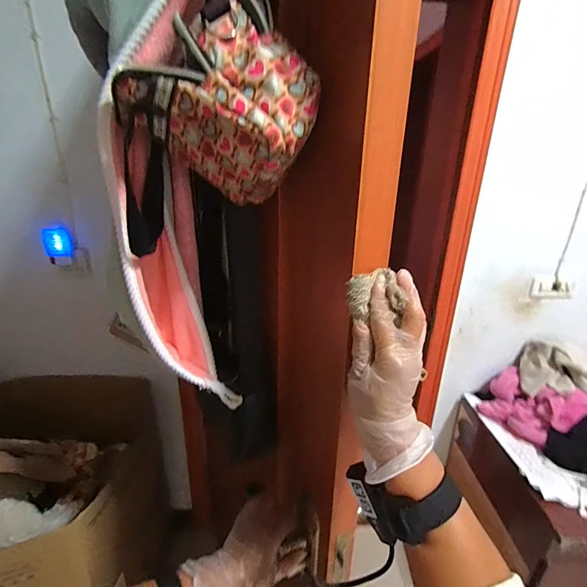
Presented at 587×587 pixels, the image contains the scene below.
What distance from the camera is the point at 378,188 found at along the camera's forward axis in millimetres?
285

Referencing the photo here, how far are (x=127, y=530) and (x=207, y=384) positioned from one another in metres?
0.784

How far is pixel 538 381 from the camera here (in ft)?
3.750

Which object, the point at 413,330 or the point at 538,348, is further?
the point at 538,348

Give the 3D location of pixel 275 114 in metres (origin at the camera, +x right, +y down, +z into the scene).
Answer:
(-0.014, -0.146, 0.270)

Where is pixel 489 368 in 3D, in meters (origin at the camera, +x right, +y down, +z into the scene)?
(0.738, 0.280, 1.278)

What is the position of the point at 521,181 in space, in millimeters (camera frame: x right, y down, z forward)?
(743, -367, 1082)

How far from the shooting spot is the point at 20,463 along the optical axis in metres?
0.931

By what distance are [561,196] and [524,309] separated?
0.385 m

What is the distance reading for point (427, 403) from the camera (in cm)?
132.2

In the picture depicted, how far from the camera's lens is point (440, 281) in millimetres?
1131

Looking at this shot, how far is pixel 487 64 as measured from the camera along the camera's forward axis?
0.870 meters

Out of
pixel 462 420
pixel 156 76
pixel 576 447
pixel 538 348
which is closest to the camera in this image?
pixel 156 76

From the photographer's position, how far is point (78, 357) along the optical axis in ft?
4.524

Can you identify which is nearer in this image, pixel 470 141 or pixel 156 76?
pixel 156 76

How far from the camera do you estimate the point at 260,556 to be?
46.0cm

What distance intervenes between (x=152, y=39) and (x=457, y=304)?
3.796ft

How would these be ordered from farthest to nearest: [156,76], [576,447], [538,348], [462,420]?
[462,420] > [538,348] > [576,447] > [156,76]

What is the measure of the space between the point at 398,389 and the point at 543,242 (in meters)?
1.119

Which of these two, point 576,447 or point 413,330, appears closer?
point 413,330

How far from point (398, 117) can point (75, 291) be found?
1363mm

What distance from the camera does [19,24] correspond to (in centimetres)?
78.5

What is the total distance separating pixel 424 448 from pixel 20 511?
1.005m
